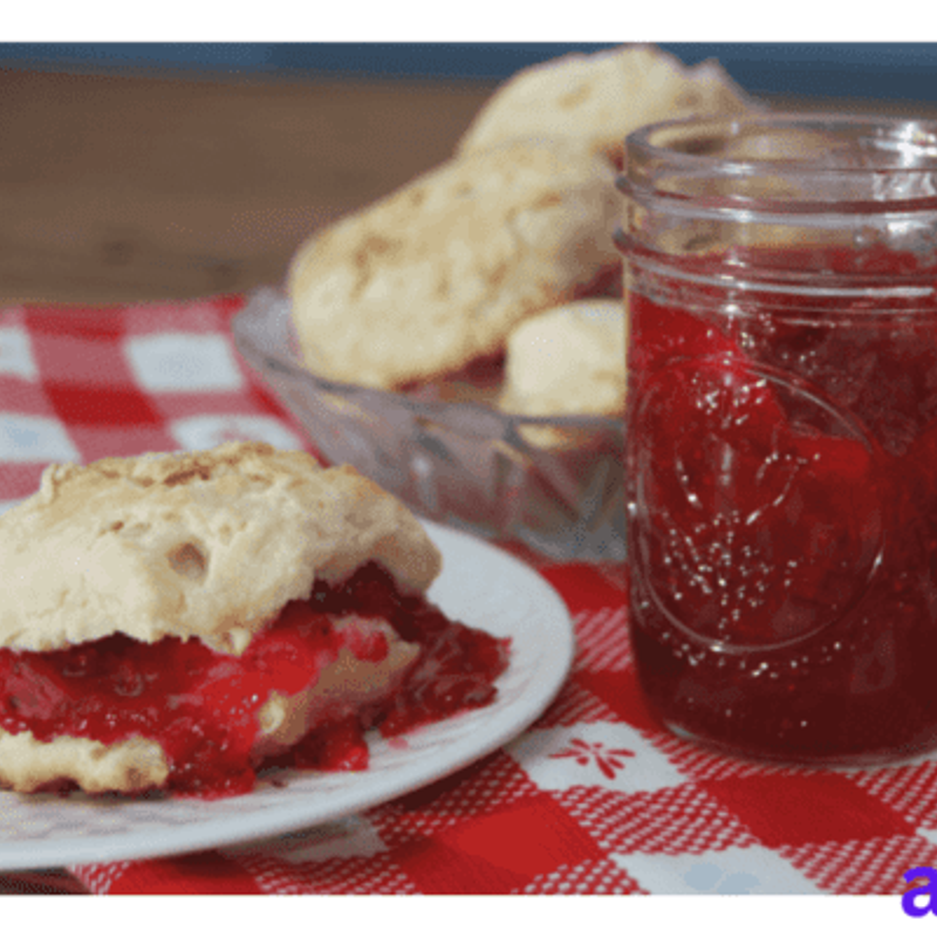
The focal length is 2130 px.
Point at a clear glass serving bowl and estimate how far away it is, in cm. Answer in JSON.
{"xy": [455, 448], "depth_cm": 45.6}
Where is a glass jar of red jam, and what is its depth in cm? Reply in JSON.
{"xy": [818, 425], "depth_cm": 34.6}
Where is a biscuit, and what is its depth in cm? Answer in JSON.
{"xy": [181, 546], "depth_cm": 34.6}
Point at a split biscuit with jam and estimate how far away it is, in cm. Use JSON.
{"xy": [200, 626], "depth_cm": 33.8}
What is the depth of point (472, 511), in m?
0.473
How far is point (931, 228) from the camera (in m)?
0.346
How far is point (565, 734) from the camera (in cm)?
37.6
